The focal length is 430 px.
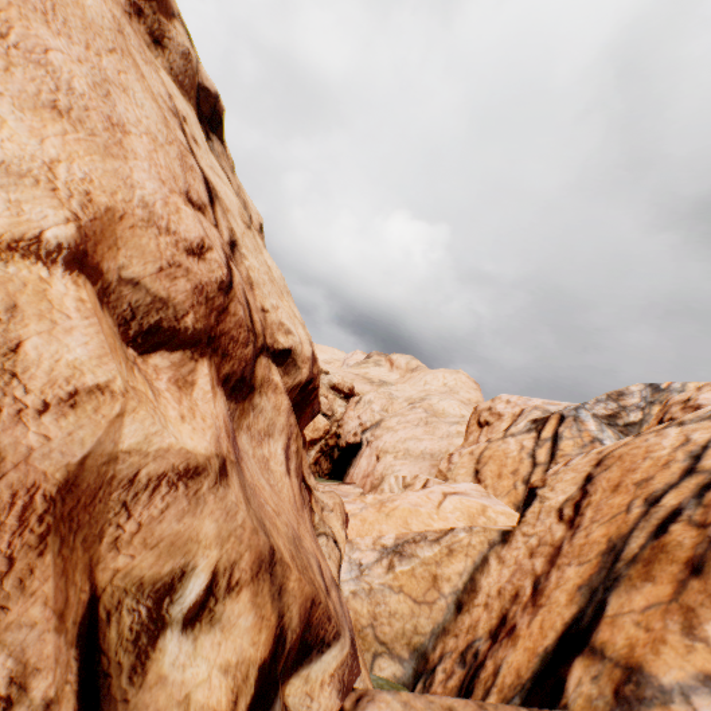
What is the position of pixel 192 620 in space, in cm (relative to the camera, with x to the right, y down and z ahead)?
(-127, 208, 335)

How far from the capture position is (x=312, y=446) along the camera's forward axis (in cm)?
3977

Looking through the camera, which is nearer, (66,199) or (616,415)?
(66,199)

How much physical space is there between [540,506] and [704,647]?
29.1 feet

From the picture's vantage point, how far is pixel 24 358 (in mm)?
2542

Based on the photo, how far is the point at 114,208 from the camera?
3634 millimetres

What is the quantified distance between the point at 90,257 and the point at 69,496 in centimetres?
175

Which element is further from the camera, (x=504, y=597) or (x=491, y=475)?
(x=491, y=475)

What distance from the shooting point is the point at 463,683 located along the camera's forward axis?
35.6 ft

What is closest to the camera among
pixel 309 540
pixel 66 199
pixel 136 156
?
pixel 66 199

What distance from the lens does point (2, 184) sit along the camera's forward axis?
2785mm

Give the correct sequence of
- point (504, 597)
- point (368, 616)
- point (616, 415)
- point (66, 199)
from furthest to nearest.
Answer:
1. point (616, 415)
2. point (368, 616)
3. point (504, 597)
4. point (66, 199)

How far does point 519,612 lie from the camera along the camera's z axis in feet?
36.1

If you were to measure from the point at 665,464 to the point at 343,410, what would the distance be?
3403 centimetres

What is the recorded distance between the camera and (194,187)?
5740 millimetres

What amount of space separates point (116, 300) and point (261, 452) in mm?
3016

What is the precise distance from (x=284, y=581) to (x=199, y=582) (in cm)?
113

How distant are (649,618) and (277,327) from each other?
26.1 feet

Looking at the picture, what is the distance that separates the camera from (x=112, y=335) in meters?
3.30

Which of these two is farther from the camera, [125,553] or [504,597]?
[504,597]

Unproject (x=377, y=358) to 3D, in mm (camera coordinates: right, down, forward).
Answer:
(3527, 544, 69766)

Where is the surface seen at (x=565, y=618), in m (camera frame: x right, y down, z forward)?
(4.47, 5.62, 8.96)

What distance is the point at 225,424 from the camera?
14.7 feet
